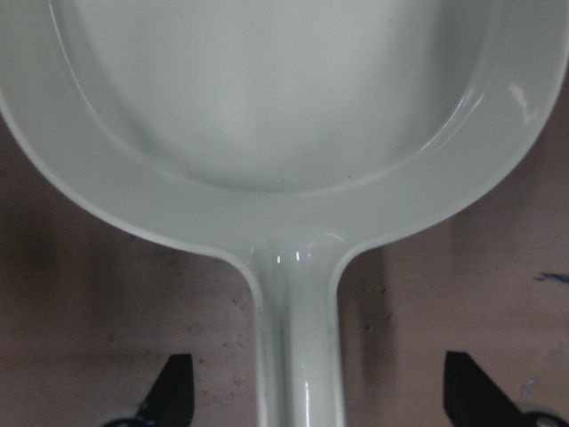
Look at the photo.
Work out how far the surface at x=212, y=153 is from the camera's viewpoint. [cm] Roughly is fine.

about 20 cm

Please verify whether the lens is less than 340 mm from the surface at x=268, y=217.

yes

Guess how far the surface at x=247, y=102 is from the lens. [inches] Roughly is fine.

about 8 in

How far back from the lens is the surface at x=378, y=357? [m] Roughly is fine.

about 0.22 m

